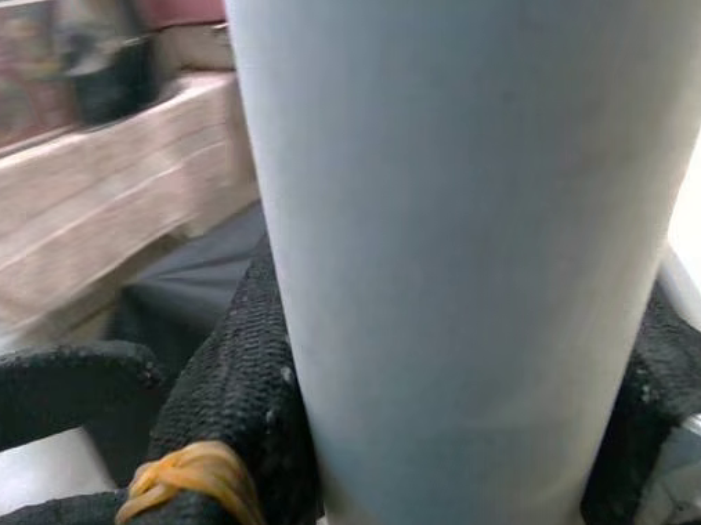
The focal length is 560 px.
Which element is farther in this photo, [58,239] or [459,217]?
[58,239]

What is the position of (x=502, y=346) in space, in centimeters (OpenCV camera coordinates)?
(1.6, 0.9, 5.8)

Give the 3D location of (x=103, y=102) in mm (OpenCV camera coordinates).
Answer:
(-393, -255, 891)

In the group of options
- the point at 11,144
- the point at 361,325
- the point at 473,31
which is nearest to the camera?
the point at 473,31

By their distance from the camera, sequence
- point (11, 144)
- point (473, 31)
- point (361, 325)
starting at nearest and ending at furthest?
point (473, 31), point (361, 325), point (11, 144)

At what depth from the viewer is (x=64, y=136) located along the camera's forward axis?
87.7cm

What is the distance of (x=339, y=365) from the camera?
0.201 feet

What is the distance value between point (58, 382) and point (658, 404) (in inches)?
6.32

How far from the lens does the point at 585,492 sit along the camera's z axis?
0.218 feet

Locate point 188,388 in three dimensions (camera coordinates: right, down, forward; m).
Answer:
(-0.018, 0.014, 0.064)

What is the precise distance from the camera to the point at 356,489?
2.51 inches

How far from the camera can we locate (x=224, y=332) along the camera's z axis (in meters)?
0.068

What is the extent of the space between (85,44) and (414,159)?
38.15 inches

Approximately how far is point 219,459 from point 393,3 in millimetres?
51

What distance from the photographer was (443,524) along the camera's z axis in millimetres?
61

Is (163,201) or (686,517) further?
(163,201)

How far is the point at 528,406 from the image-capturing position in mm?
61

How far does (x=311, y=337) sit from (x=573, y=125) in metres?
0.034

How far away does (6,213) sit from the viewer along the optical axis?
2.701ft

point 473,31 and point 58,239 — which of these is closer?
point 473,31

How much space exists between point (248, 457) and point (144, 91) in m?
0.987

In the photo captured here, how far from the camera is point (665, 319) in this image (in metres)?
0.070
